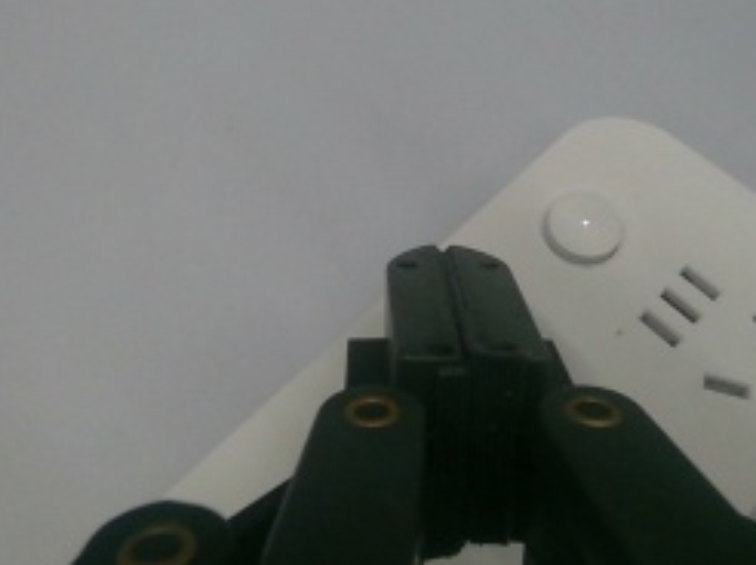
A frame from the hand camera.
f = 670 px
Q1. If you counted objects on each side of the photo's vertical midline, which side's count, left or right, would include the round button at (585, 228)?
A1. right

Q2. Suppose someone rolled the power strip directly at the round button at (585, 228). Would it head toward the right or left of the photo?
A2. left

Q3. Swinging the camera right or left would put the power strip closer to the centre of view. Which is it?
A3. right

